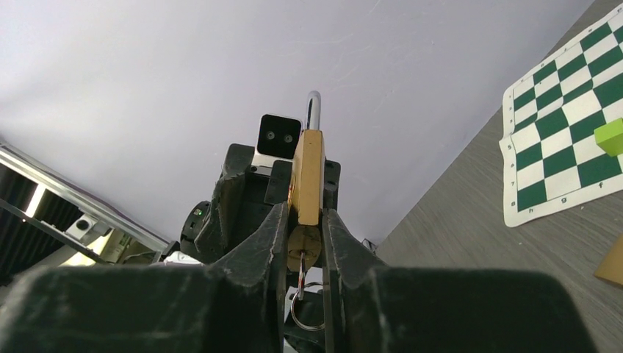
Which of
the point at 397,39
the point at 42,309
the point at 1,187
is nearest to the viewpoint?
the point at 42,309

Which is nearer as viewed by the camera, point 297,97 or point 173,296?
point 173,296

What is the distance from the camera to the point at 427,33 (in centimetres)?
61.4

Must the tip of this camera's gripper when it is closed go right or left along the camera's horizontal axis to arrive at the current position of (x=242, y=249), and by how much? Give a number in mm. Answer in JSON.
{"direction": "left", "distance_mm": 17}

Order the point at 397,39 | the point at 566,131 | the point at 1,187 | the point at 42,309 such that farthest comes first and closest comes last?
1. the point at 1,187
2. the point at 397,39
3. the point at 566,131
4. the point at 42,309

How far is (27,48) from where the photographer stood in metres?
0.651

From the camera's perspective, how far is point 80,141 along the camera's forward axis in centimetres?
71.1

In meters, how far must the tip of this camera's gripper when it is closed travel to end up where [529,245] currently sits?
0.334

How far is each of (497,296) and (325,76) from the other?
0.652 meters

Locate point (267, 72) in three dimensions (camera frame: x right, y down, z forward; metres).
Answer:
(-0.095, -0.214, 0.648)

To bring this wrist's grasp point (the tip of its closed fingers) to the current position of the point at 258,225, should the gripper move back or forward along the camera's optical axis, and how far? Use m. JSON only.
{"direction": "forward", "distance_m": 0.102}

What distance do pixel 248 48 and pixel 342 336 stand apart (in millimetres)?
655

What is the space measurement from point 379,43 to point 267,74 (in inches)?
9.09

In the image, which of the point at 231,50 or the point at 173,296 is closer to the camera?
the point at 173,296

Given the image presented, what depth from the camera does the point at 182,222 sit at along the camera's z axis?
76.7cm

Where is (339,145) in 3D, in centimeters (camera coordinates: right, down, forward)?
(5.6, -7.0, 69.1)

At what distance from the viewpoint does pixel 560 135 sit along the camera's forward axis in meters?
0.413

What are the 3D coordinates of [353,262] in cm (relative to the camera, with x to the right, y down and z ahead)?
(1.0, 2.2, 8.2)

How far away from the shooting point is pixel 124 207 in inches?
29.91

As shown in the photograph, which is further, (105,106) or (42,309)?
(105,106)

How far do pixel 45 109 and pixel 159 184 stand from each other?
0.940 ft

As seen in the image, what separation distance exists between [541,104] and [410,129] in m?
0.241

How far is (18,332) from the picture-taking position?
30 mm

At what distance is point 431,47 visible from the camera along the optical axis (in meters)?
0.621

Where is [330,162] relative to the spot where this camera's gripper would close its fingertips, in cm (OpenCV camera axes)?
(1.8, -3.0, 14.0)

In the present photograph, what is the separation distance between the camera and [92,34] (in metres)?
0.635

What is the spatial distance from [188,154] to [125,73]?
206 mm
